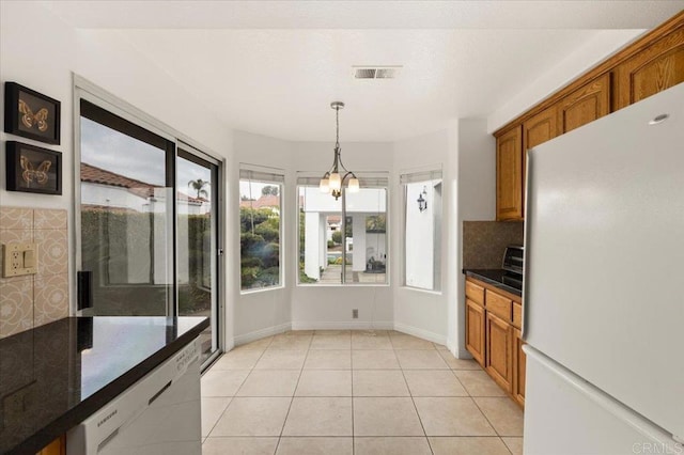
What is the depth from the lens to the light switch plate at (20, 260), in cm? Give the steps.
Opposite edges: (2, 260), (38, 260)
Real size parallel to the image plane ≈ 13.7 cm
Size in pixels = 38 - 2 = 36 px
Focal length ≈ 340 px
Distance from the camera = focal length · real size / size in pixels = 340 · 13.7 / 36 = 129.4 cm
